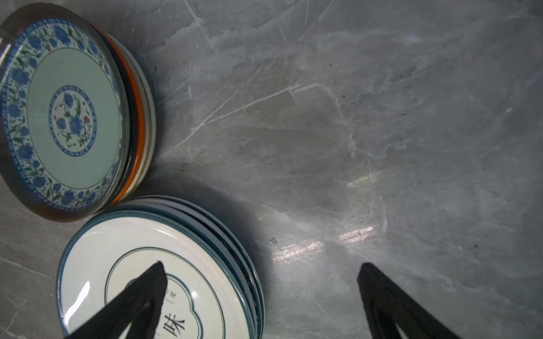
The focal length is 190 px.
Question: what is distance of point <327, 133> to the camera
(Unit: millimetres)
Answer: 149

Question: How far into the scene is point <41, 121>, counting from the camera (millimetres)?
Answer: 166

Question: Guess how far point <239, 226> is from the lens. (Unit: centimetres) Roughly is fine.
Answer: 17

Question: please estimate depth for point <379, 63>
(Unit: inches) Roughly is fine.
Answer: 5

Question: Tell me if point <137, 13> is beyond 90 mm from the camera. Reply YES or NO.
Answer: YES

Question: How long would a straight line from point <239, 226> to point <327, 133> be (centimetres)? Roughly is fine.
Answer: 11

